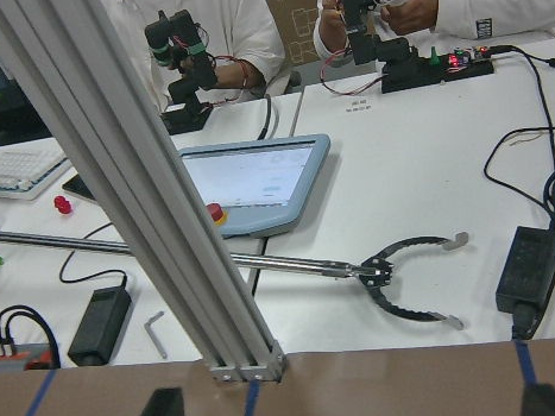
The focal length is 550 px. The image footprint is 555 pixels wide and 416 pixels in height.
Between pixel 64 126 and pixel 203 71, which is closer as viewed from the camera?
pixel 64 126

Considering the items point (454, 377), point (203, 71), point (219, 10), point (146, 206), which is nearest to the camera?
point (146, 206)

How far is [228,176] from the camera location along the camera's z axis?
0.880 meters

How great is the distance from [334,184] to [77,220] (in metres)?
0.455

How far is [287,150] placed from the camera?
34.84 inches

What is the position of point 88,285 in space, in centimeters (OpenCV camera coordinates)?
(-27.5, 11.3, 82.6)

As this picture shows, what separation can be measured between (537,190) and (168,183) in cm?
51.6

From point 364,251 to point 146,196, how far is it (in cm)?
38.9

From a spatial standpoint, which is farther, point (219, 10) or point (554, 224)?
point (219, 10)

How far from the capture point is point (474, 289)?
0.608m

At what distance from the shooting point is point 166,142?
0.372 metres

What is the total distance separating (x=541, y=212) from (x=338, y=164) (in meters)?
0.315

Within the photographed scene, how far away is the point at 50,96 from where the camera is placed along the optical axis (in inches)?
13.34

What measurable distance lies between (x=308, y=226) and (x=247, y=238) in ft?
0.290

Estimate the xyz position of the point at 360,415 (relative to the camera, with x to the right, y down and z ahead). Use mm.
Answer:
(69, 173, 460)

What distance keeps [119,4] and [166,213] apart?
3.988 feet

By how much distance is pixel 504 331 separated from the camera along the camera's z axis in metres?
0.557

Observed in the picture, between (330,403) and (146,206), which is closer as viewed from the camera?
(146,206)

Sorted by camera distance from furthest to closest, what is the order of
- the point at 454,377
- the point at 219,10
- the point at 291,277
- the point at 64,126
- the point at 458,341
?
1. the point at 219,10
2. the point at 291,277
3. the point at 458,341
4. the point at 454,377
5. the point at 64,126

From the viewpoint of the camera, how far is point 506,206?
68.8 centimetres

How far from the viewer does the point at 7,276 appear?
0.913 meters

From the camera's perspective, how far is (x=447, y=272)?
63.8 centimetres

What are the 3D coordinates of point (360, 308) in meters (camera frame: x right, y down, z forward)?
(0.096, 0.116, 0.638)
